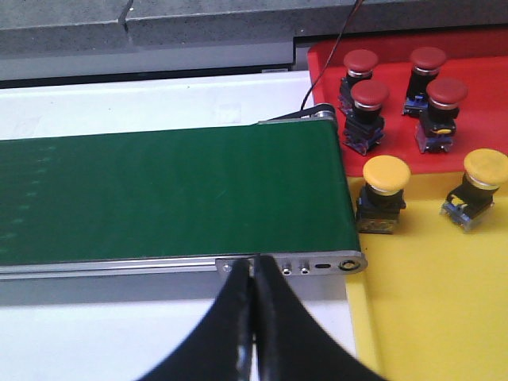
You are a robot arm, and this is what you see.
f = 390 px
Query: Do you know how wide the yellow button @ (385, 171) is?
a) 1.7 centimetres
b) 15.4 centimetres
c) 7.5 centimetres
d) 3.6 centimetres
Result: d
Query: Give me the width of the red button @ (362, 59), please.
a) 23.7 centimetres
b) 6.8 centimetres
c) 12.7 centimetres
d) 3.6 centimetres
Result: d
